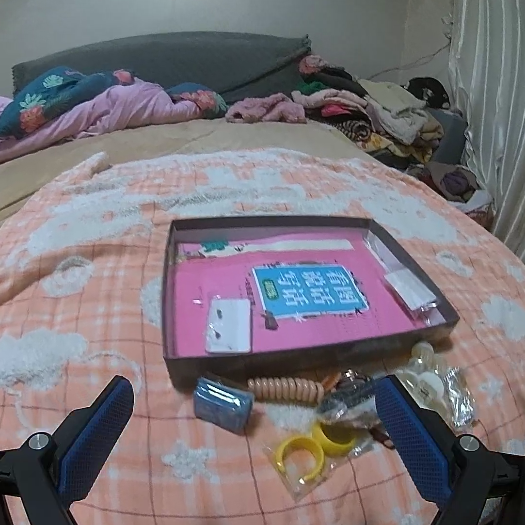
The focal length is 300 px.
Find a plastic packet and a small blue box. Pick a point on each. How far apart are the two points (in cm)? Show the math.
Plastic packet: at (305, 460), depth ≈ 20.2 cm
Small blue box: at (224, 405), depth ≈ 20.3 cm
Difference in the image plane ≈ 7.7 cm
Depth difference = 20.3 - 20.2 = 0.1 cm
Total distance = √(difference in the image plane² + depth difference²) = √(7.7² + 0.1²) = 7.7 cm
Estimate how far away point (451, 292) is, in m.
0.358
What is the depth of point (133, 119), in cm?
117.4
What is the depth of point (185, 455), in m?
0.197
